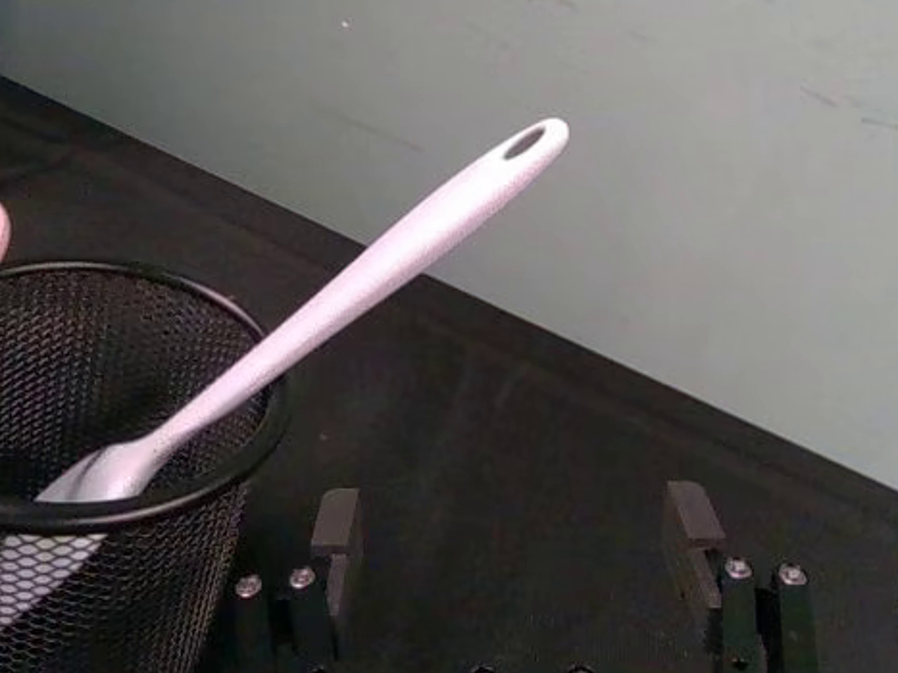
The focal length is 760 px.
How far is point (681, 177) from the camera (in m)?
0.70
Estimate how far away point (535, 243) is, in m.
0.77
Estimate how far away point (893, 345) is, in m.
0.70
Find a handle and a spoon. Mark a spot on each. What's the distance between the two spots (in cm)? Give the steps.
Handle: pixel (493, 181), depth ≈ 18.1 cm
Spoon: pixel (122, 470), depth ≈ 18.8 cm
Difference in the image plane ≈ 11.7 cm
Depth difference = 18.8 − 18.1 = 0.7 cm
Straight-line distance = √(difference in the image plane² + depth difference²) = √(11.7² + 0.7²) = 11.7 cm
